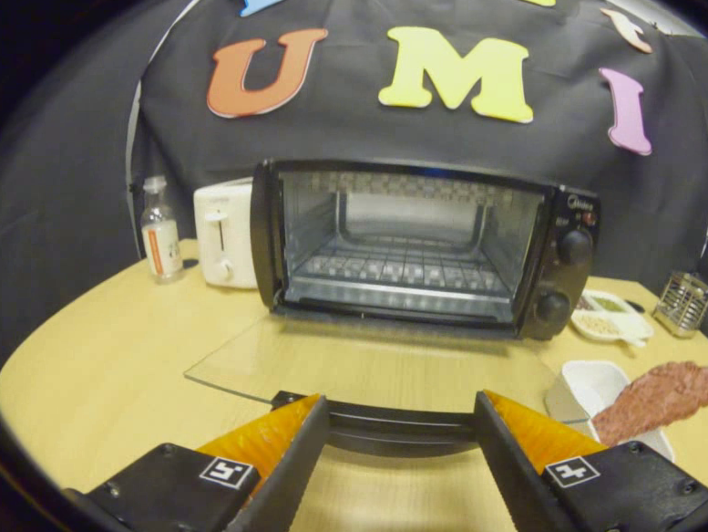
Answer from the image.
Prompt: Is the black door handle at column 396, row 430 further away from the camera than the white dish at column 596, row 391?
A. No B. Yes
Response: A.

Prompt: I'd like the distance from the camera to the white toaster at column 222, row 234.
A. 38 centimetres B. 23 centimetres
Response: A.

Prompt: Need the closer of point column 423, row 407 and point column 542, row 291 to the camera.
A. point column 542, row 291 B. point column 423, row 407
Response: B.

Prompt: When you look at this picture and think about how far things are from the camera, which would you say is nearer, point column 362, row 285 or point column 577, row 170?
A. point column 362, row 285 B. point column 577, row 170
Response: A.

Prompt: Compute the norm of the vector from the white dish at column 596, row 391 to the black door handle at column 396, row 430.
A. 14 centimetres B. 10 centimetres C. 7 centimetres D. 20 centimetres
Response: D.

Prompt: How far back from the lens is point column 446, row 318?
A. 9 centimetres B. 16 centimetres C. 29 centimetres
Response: C.

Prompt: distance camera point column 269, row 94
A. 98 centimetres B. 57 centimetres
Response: B.

